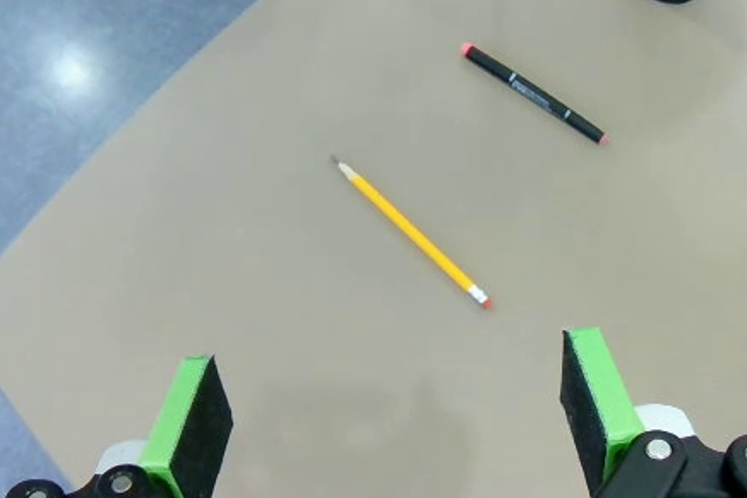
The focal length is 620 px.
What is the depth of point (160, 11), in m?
1.677
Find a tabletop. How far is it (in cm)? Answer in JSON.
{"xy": [725, 278], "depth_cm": 42.7}
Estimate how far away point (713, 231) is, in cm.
44.0
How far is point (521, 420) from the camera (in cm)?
39.9
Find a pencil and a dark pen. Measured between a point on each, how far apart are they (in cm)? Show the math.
Pencil: at (412, 237), depth ≈ 44.3 cm
Dark pen: at (535, 93), depth ≈ 47.7 cm
Gap across the image ≈ 14.8 cm
Depth gap = 47.7 − 44.3 = 3.4 cm
Total distance = √(gap across the image² + depth gap²) = √(14.8² + 3.4²) = 15.2 cm
